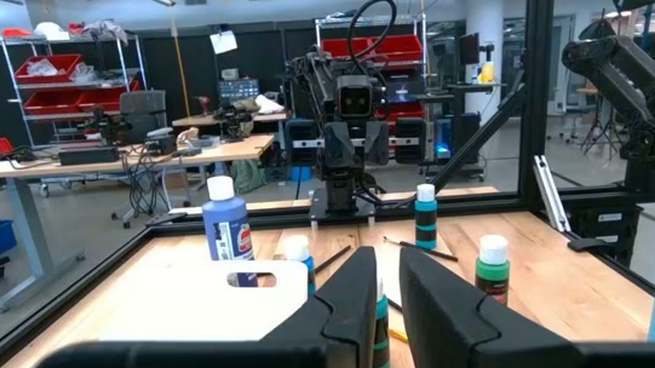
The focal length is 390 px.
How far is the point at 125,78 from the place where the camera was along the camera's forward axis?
171.62 inches

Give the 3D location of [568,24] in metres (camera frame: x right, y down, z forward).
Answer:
(3.000, -1.984, 4.727)

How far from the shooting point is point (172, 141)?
223.1 cm

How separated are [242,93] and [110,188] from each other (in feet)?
6.27

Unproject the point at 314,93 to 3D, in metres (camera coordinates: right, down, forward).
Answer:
(-0.024, -0.175, 0.775)

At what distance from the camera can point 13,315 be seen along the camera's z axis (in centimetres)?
217.8

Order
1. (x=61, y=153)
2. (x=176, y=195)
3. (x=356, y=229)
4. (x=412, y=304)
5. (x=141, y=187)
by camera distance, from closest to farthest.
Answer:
(x=412, y=304) < (x=356, y=229) < (x=61, y=153) < (x=141, y=187) < (x=176, y=195)

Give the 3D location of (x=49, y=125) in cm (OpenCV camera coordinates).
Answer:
(-302.8, -63.6, 447.6)

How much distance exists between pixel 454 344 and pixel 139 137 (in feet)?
11.11

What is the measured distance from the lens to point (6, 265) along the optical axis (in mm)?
2798

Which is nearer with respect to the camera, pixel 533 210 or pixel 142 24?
pixel 533 210

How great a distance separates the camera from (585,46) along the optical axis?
753 mm

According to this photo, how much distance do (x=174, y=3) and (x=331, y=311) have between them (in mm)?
5375

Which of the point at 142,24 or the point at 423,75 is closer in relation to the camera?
the point at 423,75

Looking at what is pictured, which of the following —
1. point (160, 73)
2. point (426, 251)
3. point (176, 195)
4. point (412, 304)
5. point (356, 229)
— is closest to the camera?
point (412, 304)

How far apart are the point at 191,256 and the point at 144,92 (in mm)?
3311

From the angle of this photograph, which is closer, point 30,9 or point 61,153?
point 61,153

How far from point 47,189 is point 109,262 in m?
4.99

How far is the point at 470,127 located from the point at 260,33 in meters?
2.56

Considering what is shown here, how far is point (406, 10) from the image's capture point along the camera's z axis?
475.0 cm

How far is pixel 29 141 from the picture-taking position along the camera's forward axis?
451.6 centimetres

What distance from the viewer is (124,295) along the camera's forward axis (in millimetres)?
551

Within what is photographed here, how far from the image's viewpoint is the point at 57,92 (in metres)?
4.31
